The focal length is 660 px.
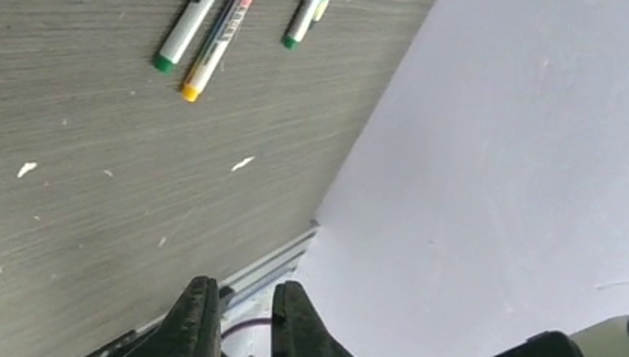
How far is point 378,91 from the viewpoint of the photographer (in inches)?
28.49

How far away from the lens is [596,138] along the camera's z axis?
0.695m

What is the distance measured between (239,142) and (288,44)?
0.271 feet

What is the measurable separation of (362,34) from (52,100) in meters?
0.341

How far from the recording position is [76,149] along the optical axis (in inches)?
12.31

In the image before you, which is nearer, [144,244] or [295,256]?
[144,244]

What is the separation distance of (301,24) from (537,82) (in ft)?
1.182

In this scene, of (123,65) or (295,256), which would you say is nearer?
(123,65)

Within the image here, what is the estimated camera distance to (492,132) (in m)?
0.734

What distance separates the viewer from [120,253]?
41.9 cm

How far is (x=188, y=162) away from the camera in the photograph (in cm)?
42.7

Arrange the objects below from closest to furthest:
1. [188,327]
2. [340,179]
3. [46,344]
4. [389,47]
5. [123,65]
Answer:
[188,327] → [123,65] → [46,344] → [389,47] → [340,179]

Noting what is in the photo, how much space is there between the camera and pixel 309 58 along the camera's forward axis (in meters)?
0.500

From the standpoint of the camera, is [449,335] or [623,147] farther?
[449,335]

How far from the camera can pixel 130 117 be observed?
337 millimetres

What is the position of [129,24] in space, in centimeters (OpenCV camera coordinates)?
(-8.5, -7.0, 29.4)

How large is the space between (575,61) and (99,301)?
0.520 metres

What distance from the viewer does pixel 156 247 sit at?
46.3cm

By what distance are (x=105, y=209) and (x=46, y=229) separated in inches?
1.74

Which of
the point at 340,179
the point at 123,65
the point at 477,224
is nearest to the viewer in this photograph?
the point at 123,65

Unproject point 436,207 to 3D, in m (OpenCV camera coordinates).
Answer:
(0.140, 0.035, 0.780)

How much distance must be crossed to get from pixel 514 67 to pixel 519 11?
56 mm

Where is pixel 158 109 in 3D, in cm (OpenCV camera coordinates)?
(-8.7, -3.8, 35.7)
